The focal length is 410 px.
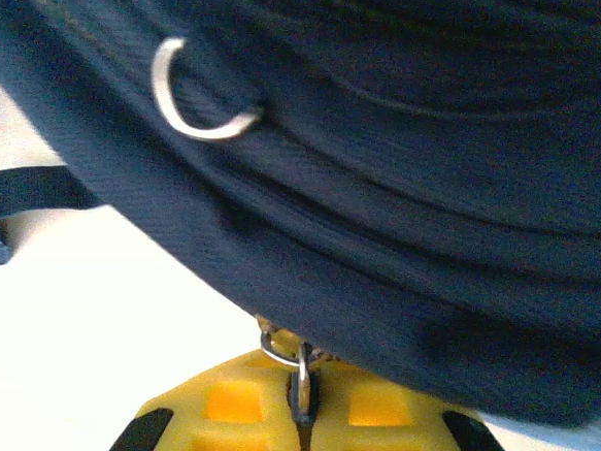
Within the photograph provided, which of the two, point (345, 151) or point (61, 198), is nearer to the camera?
point (345, 151)

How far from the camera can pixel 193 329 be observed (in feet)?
0.532

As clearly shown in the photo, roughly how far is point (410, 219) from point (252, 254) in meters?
0.029

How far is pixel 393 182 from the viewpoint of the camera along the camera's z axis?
0.069 meters

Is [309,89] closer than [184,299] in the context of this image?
Yes

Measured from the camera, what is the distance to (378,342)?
0.223ft

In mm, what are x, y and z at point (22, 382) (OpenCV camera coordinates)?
(-126, 71, 182)

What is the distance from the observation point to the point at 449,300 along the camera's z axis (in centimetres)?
6.9

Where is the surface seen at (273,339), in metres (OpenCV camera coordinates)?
(-0.005, 0.022, 0.080)

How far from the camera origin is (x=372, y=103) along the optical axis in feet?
0.240

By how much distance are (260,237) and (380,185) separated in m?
0.024

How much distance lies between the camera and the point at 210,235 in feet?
0.245

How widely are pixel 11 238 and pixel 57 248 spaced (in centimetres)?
2.7

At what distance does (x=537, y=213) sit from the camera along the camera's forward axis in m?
0.067

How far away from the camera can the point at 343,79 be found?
0.241 feet

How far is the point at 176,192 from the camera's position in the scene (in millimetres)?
76

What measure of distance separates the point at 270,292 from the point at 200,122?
0.034 metres

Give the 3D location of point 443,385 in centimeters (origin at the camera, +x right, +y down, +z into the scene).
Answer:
(2.3, 2.6, 6.5)

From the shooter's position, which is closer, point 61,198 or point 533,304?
point 533,304

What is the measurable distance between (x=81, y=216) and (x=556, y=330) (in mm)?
182

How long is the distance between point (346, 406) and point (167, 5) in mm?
81
